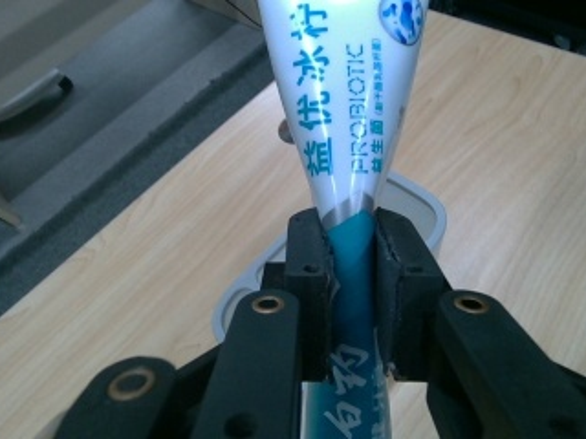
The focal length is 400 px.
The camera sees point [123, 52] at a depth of 182.6 cm.
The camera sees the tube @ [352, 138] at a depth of 8.9 cm.
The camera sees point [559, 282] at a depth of 30.3 cm.
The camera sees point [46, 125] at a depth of 166.2 cm.
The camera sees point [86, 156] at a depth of 150.2 cm.
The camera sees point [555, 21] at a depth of 112.2 cm.
